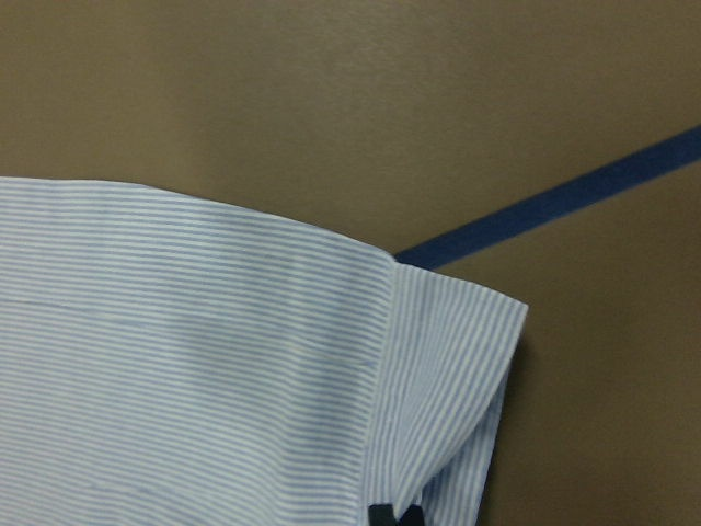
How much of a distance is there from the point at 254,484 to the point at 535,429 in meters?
0.108

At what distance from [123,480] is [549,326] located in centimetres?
18.1

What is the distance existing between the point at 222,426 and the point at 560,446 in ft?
0.415

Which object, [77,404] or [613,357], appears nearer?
[613,357]

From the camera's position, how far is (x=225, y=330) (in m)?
0.202

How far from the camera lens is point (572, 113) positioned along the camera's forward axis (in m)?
0.179

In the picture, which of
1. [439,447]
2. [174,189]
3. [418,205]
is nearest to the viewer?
[439,447]

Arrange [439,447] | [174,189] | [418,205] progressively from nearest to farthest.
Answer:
[439,447]
[418,205]
[174,189]

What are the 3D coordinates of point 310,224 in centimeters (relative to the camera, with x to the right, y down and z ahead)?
(-1.6, -1.5, 19.7)

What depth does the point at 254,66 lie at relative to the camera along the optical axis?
204 mm

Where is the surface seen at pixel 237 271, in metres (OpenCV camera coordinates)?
(-0.046, 0.004, 0.201)

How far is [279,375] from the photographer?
19.6cm

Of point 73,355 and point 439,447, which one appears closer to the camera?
point 439,447

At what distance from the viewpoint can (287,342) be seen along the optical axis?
195 millimetres

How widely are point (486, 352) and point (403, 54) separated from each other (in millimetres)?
114

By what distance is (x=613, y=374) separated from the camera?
0.174 m

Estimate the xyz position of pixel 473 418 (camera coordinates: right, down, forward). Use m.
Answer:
(0.041, 0.053, 0.170)

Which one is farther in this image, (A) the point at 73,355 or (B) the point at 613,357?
(A) the point at 73,355

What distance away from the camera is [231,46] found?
206 millimetres

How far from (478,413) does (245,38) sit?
16.9 cm

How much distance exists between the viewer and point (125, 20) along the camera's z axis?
0.711ft

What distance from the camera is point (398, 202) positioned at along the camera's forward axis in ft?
0.627

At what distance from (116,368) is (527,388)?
16.4cm
